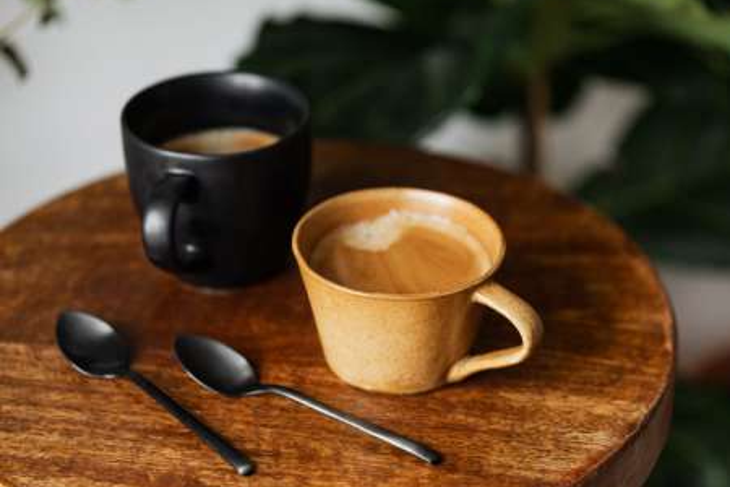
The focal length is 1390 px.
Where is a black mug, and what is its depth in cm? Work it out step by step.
Location: (218, 189)
Opposite edges: (213, 73), (223, 286)
Apparent span = sqrt((223 - 213)^2 + (286 - 73)^2) = 213 px
Actual span ≈ 9.1 cm
Depth = focal length * actual span / apparent span = 1390 * 9.1 / 213 = 59.4 cm
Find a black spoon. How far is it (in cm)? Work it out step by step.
Location: (247, 383)
Opposite edges: (176, 348), (438, 458)
Apparent span = sqrt((438 - 176)^2 + (458 - 348)^2) = 284 px
Actual span ≈ 11.7 cm
Depth = focal length * actual span / apparent span = 1390 * 11.7 / 284 = 57.3 cm
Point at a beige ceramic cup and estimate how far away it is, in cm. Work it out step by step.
Location: (409, 318)
Opposite edges: (292, 241), (519, 361)
Apparent span = sqrt((519 - 292)^2 + (361 - 241)^2) = 257 px
Actual span ≈ 10.1 cm
Depth = focal length * actual span / apparent span = 1390 * 10.1 / 257 = 54.6 cm
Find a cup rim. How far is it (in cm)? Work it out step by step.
Location: (398, 296)
Opposite edges: (291, 241), (505, 250)
Apparent span = sqrt((505 - 291)^2 + (250 - 241)^2) = 214 px
Actual span ≈ 8.5 cm
Depth = focal length * actual span / apparent span = 1390 * 8.5 / 214 = 55.2 cm
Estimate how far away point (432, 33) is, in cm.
86.6
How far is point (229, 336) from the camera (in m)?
0.597
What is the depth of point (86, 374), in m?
0.573
